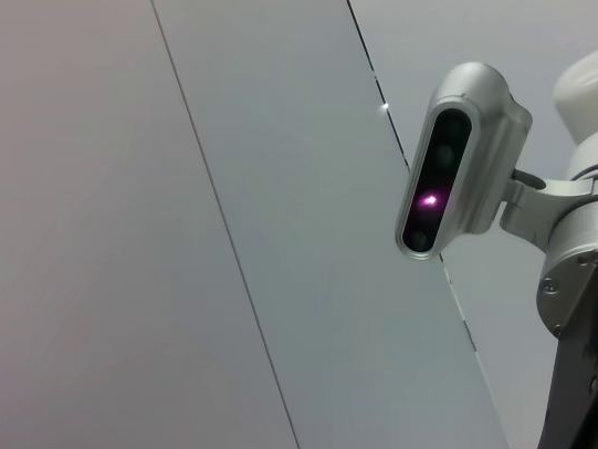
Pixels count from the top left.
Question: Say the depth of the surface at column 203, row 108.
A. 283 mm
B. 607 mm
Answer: B. 607 mm

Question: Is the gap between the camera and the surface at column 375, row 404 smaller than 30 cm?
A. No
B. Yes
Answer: A. No

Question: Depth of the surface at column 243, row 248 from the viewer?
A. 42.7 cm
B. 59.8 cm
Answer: B. 59.8 cm

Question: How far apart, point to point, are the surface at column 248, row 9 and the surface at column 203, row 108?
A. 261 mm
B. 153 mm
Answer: B. 153 mm

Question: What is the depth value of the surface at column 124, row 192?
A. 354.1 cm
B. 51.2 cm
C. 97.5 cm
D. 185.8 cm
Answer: B. 51.2 cm

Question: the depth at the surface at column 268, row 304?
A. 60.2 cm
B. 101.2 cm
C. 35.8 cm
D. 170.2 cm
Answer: A. 60.2 cm

